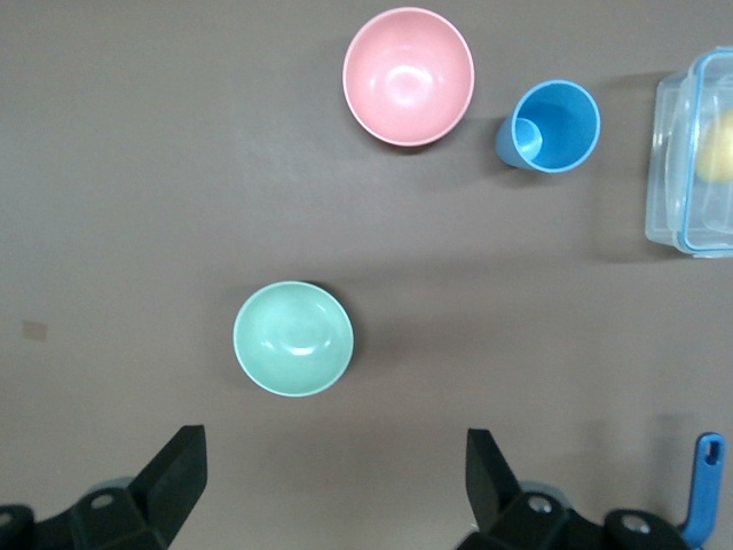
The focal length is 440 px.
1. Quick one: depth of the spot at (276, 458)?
About 57.9 cm
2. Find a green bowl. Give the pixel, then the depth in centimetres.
(294, 337), 54.6 cm
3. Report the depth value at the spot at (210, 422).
About 57.0 cm
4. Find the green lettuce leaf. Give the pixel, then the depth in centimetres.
Not visible
